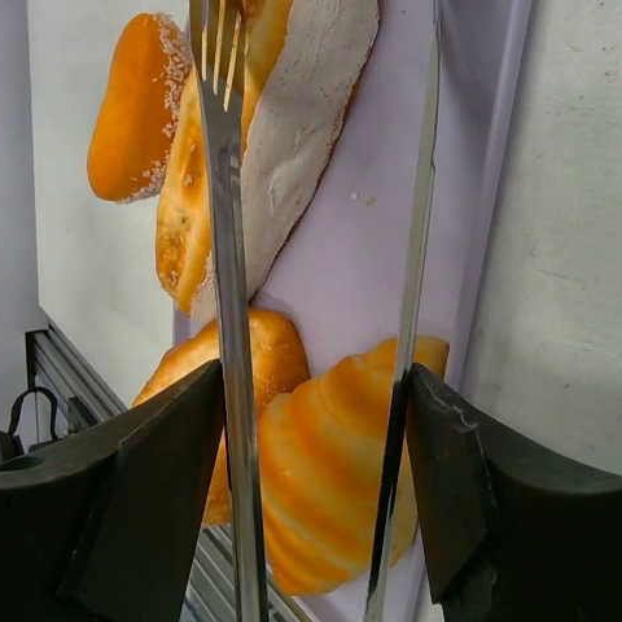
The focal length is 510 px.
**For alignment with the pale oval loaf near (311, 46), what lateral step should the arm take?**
left: 0.003 m

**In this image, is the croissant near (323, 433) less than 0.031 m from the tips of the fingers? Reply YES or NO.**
NO

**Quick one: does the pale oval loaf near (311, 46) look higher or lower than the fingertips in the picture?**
higher

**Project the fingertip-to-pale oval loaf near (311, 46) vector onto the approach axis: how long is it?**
0.110 m

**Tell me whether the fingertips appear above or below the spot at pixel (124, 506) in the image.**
above

